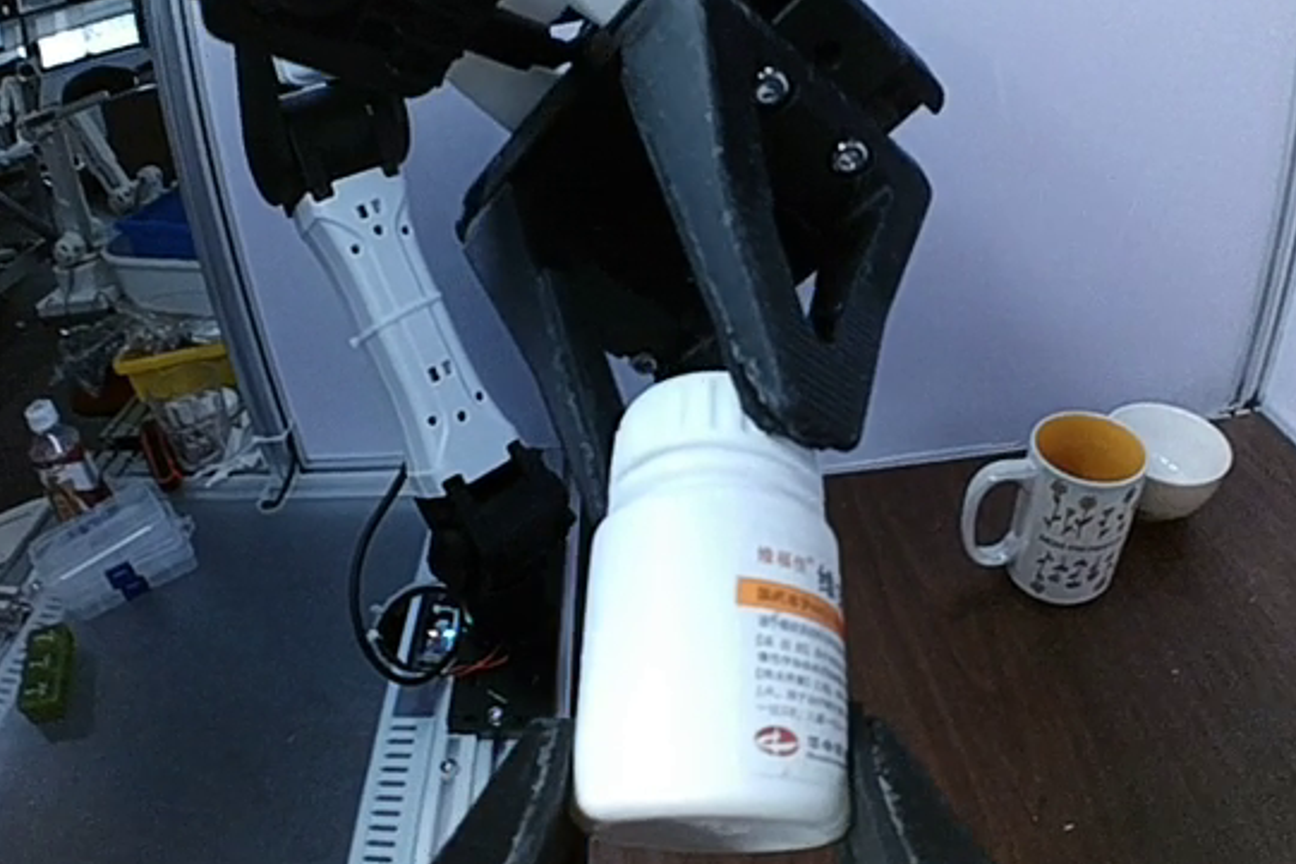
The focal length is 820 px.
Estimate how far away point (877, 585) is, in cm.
57.3
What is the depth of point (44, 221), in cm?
307.4
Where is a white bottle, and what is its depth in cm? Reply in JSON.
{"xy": [710, 750], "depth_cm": 7.1}
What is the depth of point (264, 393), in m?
0.67
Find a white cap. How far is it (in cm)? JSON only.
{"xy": [44, 415], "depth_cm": 57.7}
